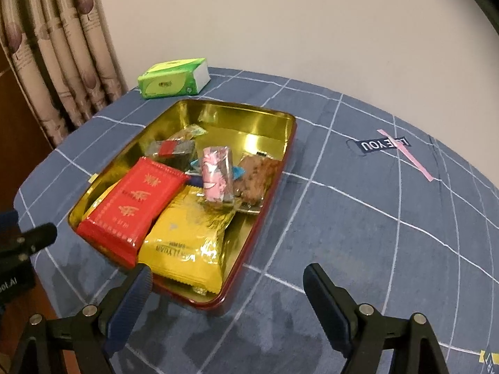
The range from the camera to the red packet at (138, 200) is 18.1 cm.
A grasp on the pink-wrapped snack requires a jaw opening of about 2.5 cm.
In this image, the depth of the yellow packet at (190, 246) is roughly 16.4 cm.
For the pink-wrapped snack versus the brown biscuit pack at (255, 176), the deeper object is the brown biscuit pack.
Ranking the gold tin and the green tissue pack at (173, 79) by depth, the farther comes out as the green tissue pack.
